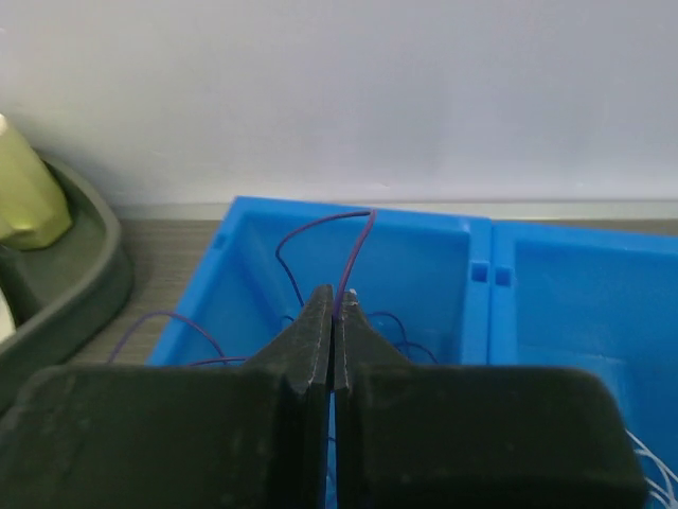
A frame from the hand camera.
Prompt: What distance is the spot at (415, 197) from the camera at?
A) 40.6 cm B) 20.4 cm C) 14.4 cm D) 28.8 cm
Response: A)

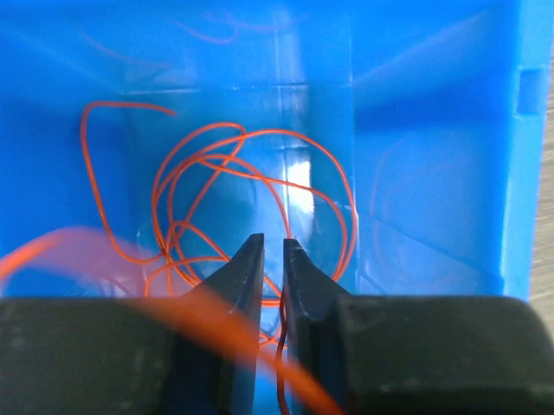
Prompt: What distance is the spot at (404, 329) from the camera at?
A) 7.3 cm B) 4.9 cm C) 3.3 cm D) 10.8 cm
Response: C)

